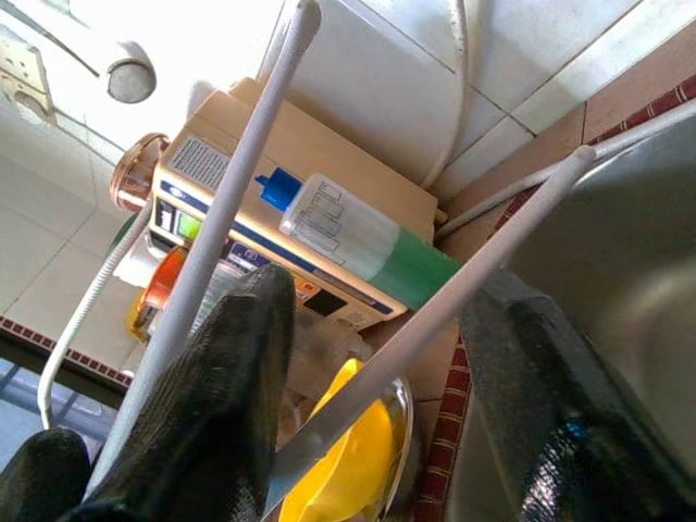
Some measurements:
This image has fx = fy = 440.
Prompt: How far is the surface at x=58, y=495 away from the surface at x=479, y=197, in millimeters?
Response: 432

Prompt: Depth-wise, which is further back, the surface at x=58, y=495 or the surface at x=224, y=263?
Response: surface at x=224, y=263

Prompt: distance from camera to the surface at x=541, y=114, in millimeters?
Response: 396

